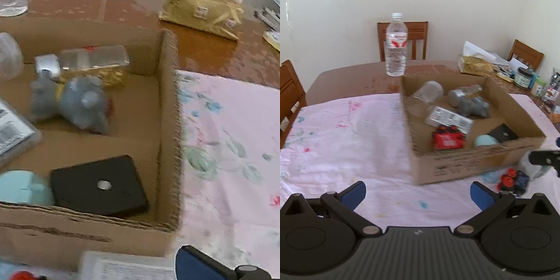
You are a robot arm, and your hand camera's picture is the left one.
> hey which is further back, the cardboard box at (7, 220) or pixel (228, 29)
Pixel (228, 29) is the more distant one.
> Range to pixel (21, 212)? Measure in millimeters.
Estimated at 167 mm.
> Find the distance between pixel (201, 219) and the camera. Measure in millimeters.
Close to 273 mm.
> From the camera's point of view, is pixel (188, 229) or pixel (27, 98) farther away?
Pixel (27, 98).
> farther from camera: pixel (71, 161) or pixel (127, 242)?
That would be pixel (71, 161).
